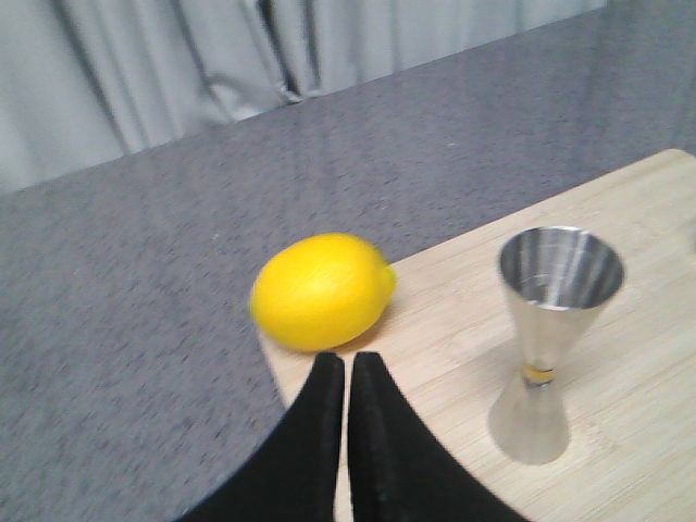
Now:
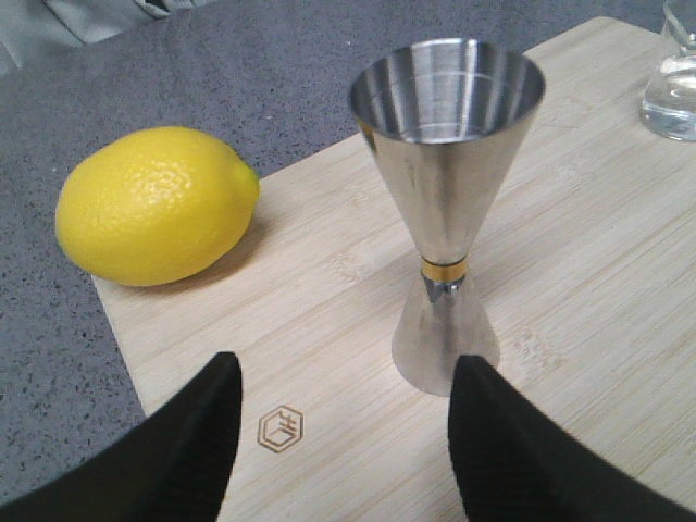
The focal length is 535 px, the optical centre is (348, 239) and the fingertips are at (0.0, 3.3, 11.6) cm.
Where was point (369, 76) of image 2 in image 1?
[510, 245]
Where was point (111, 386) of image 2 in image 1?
[271, 425]
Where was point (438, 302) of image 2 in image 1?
[531, 394]
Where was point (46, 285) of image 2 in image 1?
[217, 336]
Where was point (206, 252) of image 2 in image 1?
[354, 330]
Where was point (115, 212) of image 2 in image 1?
[302, 297]
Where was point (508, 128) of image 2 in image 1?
[600, 302]
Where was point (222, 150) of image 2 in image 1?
[372, 255]
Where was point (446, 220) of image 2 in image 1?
[548, 347]
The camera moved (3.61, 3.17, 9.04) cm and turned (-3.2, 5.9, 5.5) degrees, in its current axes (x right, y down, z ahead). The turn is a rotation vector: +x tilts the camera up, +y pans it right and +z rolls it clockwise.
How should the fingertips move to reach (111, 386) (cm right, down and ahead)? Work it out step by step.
Same point in image 1: (271, 425)
Lens distortion: small
With the camera's turn undone = (271, 425) rotated by (3.2, -5.9, -5.5) degrees = (233, 404)
Shift in x = 233 − 111 = 122 px
Pixels from centre = 233 − 348 = -115 px
Depth = (focal length × move right − pixels from centre × move ahead) / shift = (535 × 3.61 − (-115) × 9.04) / 122 = (1931.35 − (-1039.6)) / 122 = 2970.95 / 122 = 24.4 cm
Right of the camera = (x − centre x) × depth / focal length = (111 − 348) × 24.4 / 535 = -10.8 cm
Down from the camera = (y − centre y) × depth / focal length = (386 − 239) × 24.4 / 535 = 6.7 cm
Offset = (right, down, depth) − fingertips = (-10.8, 6.7, 24.4) − (0.0, 3.3, 11.6) = (-10.8, 3.4, 12.8) cm
Would the fingertips close on that exact spot? no
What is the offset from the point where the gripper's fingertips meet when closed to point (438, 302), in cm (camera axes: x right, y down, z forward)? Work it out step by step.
Same point in image 1: (531, 394)
Lens distortion: small
With the camera's turn undone = (531, 394) rotated by (3.2, -5.9, -5.5) degrees = (481, 343)
Shift in x = 481 − 438 = 43 px
Pixels from centre = 481 − 348 = 133 px
Depth = (focal length × move right − pixels from centre × move ahead) / shift = (535 × 3.61 − 133 × 9.04) / 43 = (1931.35 − 1202.32) / 43 = 729.03 / 43 = 17.0 cm
Right of the camera = (x − centre x) × depth / focal length = (438 − 348) × 17.0 / 535 = 2.9 cm
Down from the camera = (y − centre y) × depth / focal length = (302 − 239) × 17.0 / 535 = 2.0 cm
Offset = (right, down, depth) − fingertips = (2.9, 2.0, 17.0) − (0.0, 3.3, 11.6) = (2.9, -1.3, 5.4) cm
Would the fingertips close on that exact spot? no
